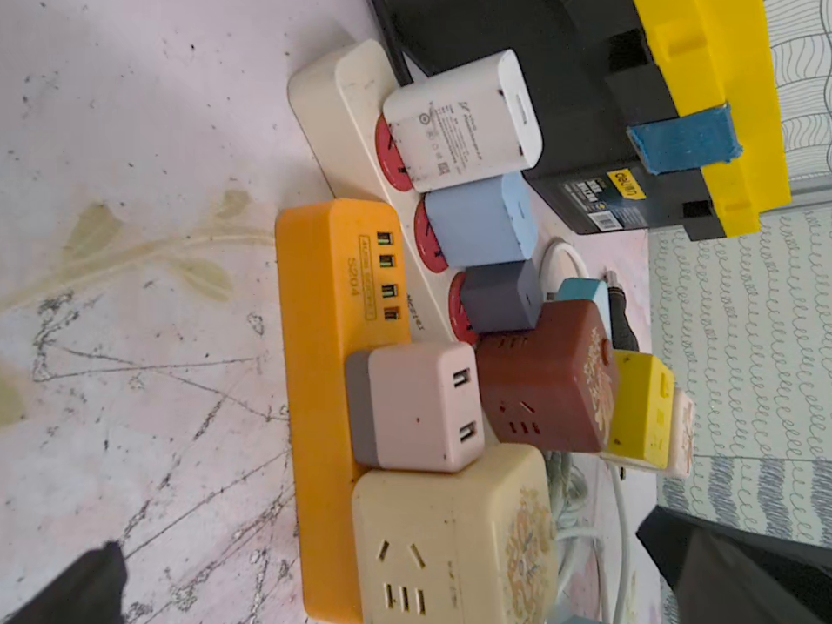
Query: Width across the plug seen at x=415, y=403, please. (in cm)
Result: It measures about 4.9 cm.
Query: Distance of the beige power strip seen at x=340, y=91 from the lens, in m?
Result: Approximately 0.251 m.
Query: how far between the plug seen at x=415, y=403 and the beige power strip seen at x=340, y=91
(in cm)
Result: It comes to 12.6 cm.
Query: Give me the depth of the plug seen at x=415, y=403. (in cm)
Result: Around 20.7 cm.
